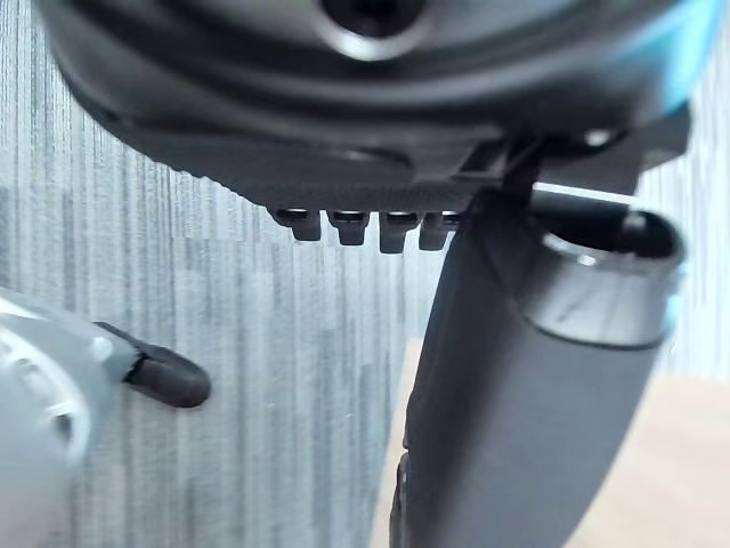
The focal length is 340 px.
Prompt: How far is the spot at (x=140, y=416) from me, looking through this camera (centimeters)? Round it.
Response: 50 cm

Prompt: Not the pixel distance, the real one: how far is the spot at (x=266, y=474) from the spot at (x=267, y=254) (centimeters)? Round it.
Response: 37 cm

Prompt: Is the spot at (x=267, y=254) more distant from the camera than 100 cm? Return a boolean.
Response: false

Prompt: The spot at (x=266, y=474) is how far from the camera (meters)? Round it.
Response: 0.57 m

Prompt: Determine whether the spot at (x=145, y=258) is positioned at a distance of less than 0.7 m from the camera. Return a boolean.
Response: true

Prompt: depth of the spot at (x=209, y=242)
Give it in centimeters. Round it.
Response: 54 cm

